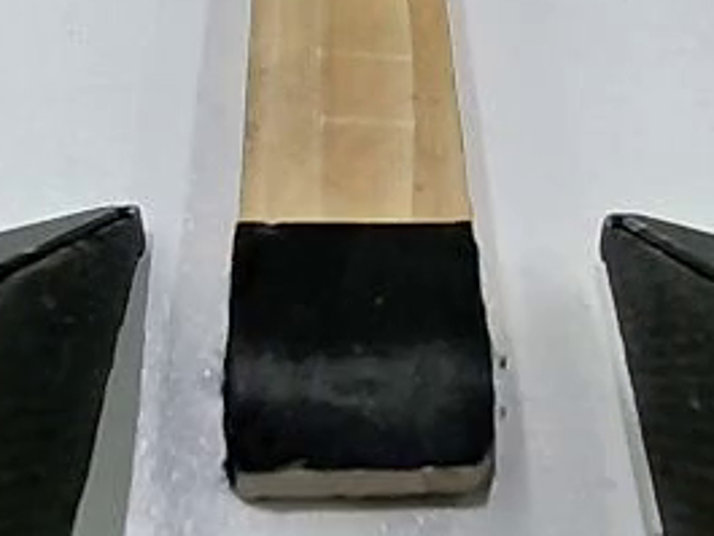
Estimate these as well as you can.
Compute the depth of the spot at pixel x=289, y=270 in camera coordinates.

8.6cm

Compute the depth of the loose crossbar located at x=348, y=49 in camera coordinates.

10.0cm

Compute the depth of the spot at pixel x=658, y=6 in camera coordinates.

12.0cm

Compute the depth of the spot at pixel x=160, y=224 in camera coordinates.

10.2cm

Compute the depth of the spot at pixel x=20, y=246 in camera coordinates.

8.3cm

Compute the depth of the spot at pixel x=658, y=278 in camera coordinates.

8.2cm

